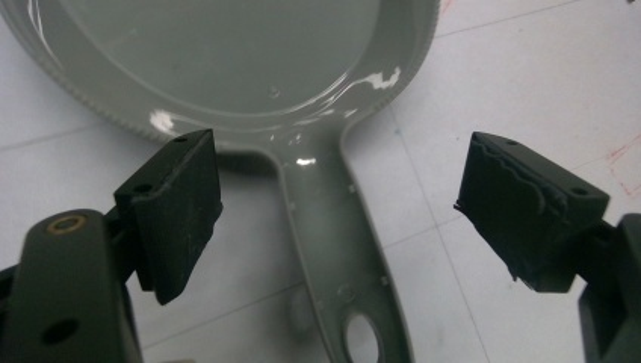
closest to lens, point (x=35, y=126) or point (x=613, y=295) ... Point (x=613, y=295).
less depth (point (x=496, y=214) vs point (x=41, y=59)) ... Point (x=496, y=214).
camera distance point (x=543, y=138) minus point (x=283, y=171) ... 4.5 centimeters.
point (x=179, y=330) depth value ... 13.1 centimeters.
